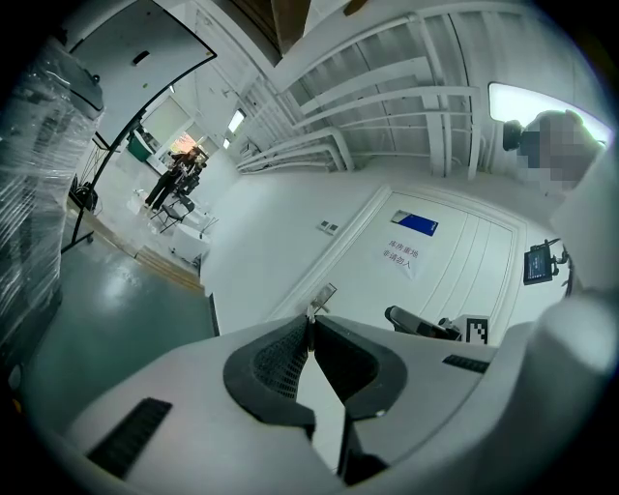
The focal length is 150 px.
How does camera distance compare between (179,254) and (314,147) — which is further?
(179,254)

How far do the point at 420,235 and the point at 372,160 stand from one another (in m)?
1.144

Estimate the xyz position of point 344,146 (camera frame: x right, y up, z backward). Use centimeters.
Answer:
(36.9, 100.2, -127.7)

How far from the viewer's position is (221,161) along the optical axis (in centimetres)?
426.5

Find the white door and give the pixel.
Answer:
(465,271)

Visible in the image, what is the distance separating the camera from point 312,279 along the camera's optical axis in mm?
980

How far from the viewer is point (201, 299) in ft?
4.980

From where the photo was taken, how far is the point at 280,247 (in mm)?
1384

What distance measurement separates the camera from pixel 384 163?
51.06 inches

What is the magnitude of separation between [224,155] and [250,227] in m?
4.166

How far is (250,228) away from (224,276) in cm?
73.7

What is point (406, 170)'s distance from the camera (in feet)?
3.576

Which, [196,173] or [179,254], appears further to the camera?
[196,173]

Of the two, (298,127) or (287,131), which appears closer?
(298,127)

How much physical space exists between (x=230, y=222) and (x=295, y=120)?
6.989 feet

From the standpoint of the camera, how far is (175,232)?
6.671 feet

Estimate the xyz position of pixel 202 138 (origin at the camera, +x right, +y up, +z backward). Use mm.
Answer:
(-3556, 3656, -3651)

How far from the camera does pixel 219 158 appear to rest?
4.186m
